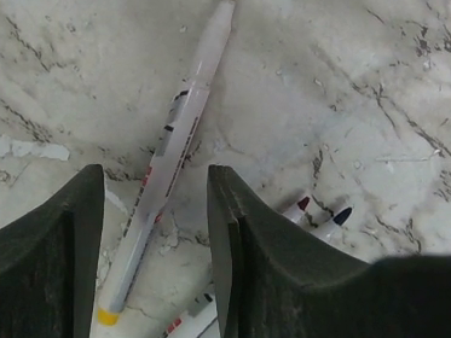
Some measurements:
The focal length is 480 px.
claw tip to the pen at (x=188, y=106) distance: 24 millimetres
the yellow cap left or right of hand: left
depth of the yellow cap: 180 millimetres
